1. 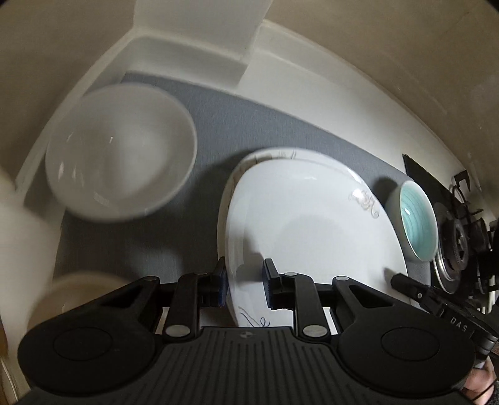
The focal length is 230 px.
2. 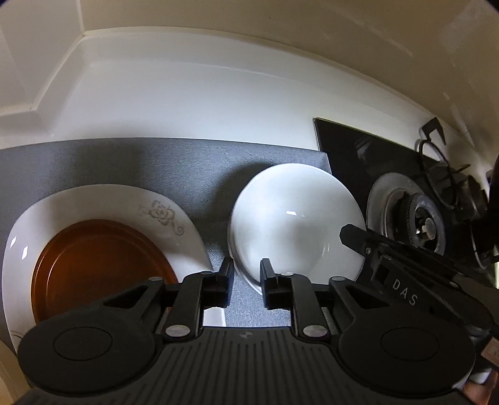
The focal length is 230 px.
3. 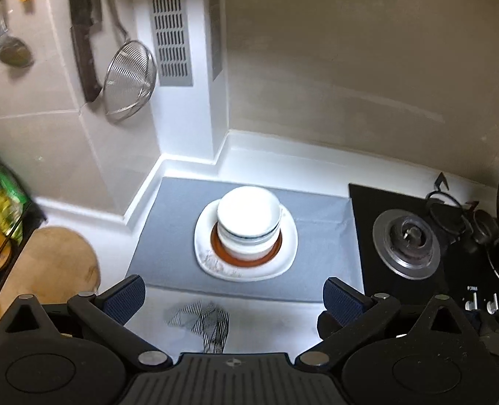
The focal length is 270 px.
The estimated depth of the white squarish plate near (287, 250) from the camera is 558 millimeters.
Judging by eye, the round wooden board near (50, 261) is 513 millimeters from the camera.
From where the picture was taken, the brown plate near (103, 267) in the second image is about 169 millimeters away.
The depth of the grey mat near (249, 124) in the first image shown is 256 millimeters.
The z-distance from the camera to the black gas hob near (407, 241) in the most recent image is 566 millimeters.
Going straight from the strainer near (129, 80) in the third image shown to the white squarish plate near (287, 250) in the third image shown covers 447 millimeters.
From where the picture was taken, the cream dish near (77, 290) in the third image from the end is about 117 millimeters away.
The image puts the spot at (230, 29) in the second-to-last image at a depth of 250 millimeters.
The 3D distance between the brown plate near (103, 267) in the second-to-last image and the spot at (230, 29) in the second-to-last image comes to 321 millimeters.
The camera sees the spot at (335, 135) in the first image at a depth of 321 millimeters.
